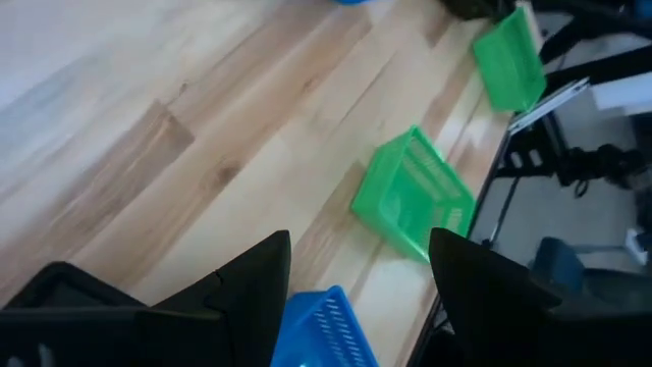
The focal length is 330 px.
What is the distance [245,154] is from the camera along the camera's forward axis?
0.291m

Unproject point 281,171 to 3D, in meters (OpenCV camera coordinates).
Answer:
(-0.045, -0.015, 0.314)

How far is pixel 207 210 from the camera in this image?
0.880 ft

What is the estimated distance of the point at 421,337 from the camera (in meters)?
0.440

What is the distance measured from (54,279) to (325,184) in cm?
23.0

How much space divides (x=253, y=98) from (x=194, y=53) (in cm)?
5.9

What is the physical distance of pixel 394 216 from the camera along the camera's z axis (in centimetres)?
41.3

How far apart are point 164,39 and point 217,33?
45 millimetres

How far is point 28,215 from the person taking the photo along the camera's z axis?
0.655 feet

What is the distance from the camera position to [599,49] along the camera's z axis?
608mm

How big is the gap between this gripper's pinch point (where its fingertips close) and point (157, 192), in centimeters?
19.5

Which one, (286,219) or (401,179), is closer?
(286,219)

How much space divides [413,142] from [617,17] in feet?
1.521

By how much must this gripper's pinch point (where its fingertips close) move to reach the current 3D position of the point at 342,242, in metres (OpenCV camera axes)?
(0.005, 0.041, 0.249)

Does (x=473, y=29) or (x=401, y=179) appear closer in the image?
(x=401, y=179)

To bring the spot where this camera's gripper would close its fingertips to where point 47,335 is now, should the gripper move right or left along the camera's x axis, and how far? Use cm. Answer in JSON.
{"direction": "left", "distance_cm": 4.1}

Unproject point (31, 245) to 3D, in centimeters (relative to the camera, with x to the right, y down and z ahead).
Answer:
(-18.3, 3.6, 20.0)

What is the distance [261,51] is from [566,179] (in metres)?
0.817

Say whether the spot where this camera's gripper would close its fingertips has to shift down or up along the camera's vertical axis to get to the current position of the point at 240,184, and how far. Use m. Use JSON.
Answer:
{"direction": "up", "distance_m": 0.022}

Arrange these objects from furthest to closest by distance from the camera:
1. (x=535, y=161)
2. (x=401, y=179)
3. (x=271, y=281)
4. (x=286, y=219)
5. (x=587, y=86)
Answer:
(x=535, y=161) > (x=587, y=86) > (x=401, y=179) > (x=286, y=219) > (x=271, y=281)

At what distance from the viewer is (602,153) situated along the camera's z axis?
725 millimetres

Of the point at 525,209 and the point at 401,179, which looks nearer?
the point at 401,179

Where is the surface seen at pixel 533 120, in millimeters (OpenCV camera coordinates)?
(410, -133, 658)

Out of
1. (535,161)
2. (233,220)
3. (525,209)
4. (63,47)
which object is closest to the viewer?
(63,47)

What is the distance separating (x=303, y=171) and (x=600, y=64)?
630mm

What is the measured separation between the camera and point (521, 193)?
2560 mm

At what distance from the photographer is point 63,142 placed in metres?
0.212
